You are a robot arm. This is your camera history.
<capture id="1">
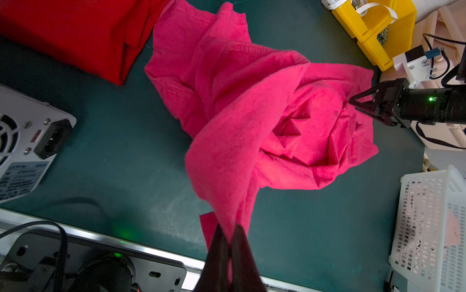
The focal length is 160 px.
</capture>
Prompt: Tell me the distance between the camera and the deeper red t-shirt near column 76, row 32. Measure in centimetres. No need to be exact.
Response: 18 centimeters

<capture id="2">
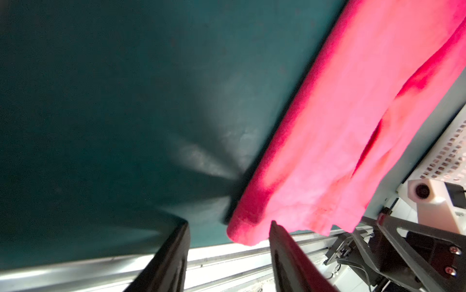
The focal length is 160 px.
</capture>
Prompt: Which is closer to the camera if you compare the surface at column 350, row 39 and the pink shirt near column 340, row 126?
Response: The surface at column 350, row 39

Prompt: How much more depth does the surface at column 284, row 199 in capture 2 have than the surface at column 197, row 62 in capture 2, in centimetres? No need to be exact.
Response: 6 centimeters

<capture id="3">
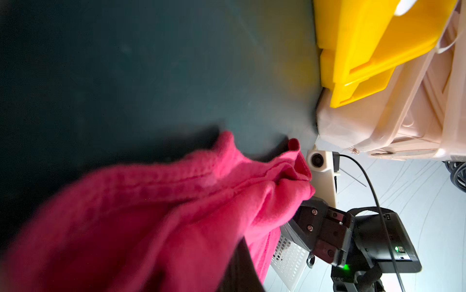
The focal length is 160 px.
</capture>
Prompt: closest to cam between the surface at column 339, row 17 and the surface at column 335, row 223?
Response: The surface at column 339, row 17

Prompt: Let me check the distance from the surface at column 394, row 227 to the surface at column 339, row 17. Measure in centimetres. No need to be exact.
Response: 28 centimeters

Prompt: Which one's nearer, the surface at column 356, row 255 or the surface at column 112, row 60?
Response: The surface at column 112, row 60

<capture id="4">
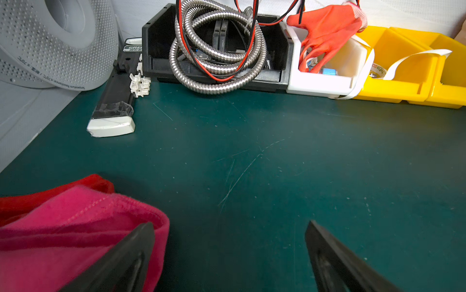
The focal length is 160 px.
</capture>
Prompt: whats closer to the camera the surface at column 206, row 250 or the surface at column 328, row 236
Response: The surface at column 328, row 236

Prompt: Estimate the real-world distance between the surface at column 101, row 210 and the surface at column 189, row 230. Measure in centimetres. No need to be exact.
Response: 7 centimeters

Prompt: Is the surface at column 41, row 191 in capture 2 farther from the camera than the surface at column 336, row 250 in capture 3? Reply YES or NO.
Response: NO

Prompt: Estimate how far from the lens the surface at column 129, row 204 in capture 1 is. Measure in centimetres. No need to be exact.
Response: 22 centimeters

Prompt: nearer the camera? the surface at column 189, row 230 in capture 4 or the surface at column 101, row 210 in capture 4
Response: The surface at column 101, row 210 in capture 4

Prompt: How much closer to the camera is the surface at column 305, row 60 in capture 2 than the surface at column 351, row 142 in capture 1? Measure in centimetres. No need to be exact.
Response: 32 centimeters

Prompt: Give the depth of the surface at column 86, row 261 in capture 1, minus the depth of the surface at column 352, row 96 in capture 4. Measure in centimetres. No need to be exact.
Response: -8 centimeters

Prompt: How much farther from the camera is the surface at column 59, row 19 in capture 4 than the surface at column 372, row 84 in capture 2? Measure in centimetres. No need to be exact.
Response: 12 centimeters

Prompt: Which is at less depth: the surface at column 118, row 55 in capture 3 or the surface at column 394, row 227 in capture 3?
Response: The surface at column 118, row 55 in capture 3

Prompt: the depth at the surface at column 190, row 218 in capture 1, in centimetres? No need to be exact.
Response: 25 centimeters

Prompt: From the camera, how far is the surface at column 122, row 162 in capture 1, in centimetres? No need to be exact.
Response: 22 centimeters

